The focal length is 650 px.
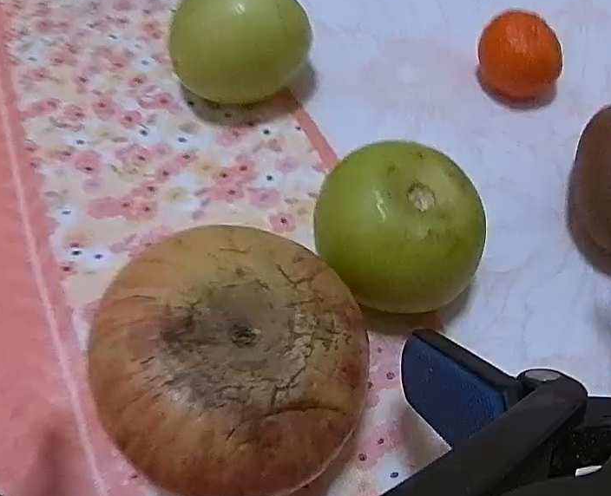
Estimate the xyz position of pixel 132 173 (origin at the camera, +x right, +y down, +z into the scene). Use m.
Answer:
(-0.067, -0.028, 0.243)

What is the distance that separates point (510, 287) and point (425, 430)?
0.192 ft

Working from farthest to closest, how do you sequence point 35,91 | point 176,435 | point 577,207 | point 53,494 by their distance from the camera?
point 35,91 > point 577,207 > point 53,494 > point 176,435

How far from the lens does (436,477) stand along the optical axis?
0.252ft

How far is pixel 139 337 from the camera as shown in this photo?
14.1cm

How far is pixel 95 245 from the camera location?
0.225 metres

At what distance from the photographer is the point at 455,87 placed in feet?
0.864

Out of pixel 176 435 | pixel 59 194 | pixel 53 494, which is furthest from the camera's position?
pixel 59 194

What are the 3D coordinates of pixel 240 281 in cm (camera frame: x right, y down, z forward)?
(-1.5, 0.8, 15.5)

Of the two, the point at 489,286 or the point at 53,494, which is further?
the point at 489,286

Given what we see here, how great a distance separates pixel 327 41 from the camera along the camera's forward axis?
27.9cm

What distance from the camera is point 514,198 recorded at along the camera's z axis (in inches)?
9.22

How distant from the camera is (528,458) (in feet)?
0.270

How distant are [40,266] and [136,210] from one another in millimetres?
41

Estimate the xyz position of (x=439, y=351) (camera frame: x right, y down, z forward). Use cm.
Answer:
(2.9, 2.2, 13.6)

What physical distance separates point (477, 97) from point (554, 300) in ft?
0.309

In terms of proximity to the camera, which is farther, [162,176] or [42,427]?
[162,176]

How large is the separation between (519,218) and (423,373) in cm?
11.0

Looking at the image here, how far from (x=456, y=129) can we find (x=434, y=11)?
0.074 meters

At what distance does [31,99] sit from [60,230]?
0.077m

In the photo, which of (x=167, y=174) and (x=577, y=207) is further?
(x=167, y=174)

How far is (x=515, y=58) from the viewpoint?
0.241 metres

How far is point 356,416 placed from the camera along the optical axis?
155 millimetres
